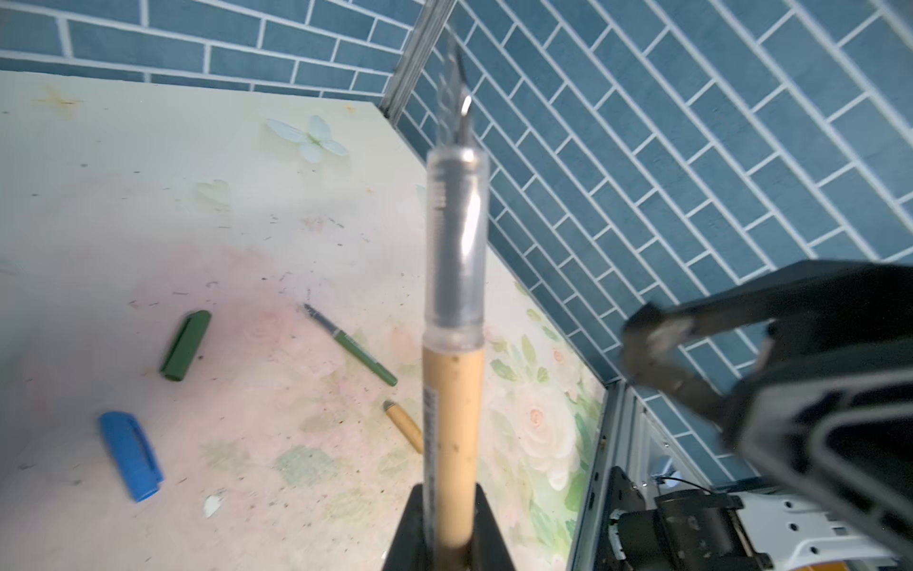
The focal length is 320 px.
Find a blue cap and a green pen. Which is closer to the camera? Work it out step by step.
Blue cap: at (121, 431), depth ≈ 21.3 cm
Green pen: at (340, 336), depth ≈ 33.9 cm
Compare the depths: 21.3 < 33.9
Closer: blue cap
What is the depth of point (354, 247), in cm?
41.8
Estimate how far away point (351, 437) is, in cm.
30.1
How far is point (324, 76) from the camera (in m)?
0.525
